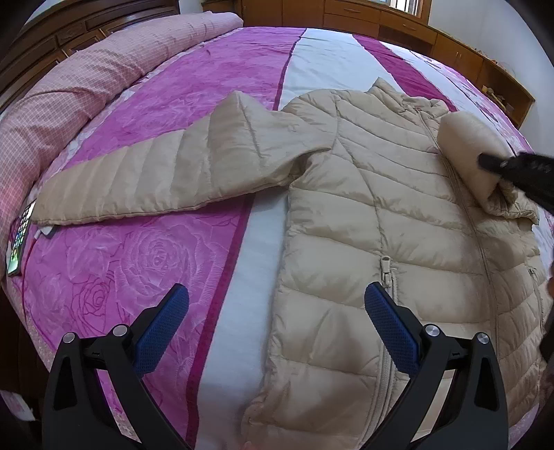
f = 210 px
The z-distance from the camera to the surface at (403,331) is 3 in.
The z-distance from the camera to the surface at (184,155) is 9 in.
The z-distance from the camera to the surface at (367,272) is 6 in.
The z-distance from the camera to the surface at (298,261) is 6 in.
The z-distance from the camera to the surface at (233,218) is 8 in.
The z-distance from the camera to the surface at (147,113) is 13 in.
